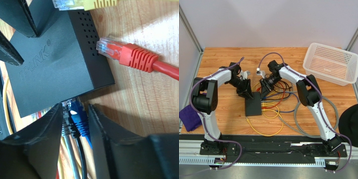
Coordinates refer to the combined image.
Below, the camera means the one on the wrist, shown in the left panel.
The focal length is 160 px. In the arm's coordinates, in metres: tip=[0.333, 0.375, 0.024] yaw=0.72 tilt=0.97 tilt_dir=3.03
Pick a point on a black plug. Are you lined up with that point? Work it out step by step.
Black plug: at (69, 128)
Where the gripper would land, going straight down: (77, 107)
Gap right in the picture ≈ -0.007 m
Gap up in the picture ≈ -0.022 m
Picture right, in the arm's axes = (cos(yaw), sin(yaw)) = (cos(0.72), sin(0.72)) = (0.752, 0.659)
Picture up, in the arm's axes = (-sin(yaw), cos(yaw)) = (-0.659, 0.752)
Move = gap right × picture right + gap up × picture up = -0.007 × (0.752, 0.659) + (-0.022) × (-0.659, 0.752) = (0.009, -0.021) m
New position = tip + move = (0.333, 0.375) + (0.009, -0.021) = (0.342, 0.354) m
Distance to move = √(0.009² + (-0.021)²) = 0.023 m
Lined up (within 0.02 m)? 0.023 ≥ 0.02, so no
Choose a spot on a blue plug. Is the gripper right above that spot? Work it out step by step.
Blue plug: at (78, 121)
Where the gripper would land, going straight down: (77, 107)
Gap right in the picture ≈ 0.005 m
Gap up in the picture ≈ -0.011 m
Picture right, in the arm's axes = (cos(yaw), sin(yaw)) = (cos(0.72), sin(0.72)) = (0.752, 0.659)
Picture up, in the arm's axes = (-sin(yaw), cos(yaw)) = (-0.659, 0.752)
Move = gap right × picture right + gap up × picture up = 0.005 × (0.752, 0.659) + (-0.011) × (-0.659, 0.752) = (0.011, -0.005) m
New position = tip + move = (0.333, 0.375) + (0.011, -0.005) = (0.344, 0.370) m
Distance to move = √(0.011² + (-0.005)²) = 0.012 m
Lined up (within 0.02 m)? 0.012 < 0.02, so yes
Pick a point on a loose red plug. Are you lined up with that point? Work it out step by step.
Loose red plug: at (130, 56)
Where the gripper would land, going straight down: (77, 107)
Gap right in the picture ≈ 0.050 m
Gap up in the picture ≈ 0.048 m
Picture right, in the arm's axes = (cos(yaw), sin(yaw)) = (cos(0.72), sin(0.72)) = (0.752, 0.659)
Picture up, in the arm's axes = (-sin(yaw), cos(yaw)) = (-0.659, 0.752)
Move = gap right × picture right + gap up × picture up = 0.050 × (0.752, 0.659) + 0.048 × (-0.659, 0.752) = (0.006, 0.069) m
New position = tip + move = (0.333, 0.375) + (0.006, 0.069) = (0.339, 0.444) m
Distance to move = √(0.006² + 0.069²) = 0.069 m
Lined up (within 0.02 m)? 0.069 ≥ 0.02, so no
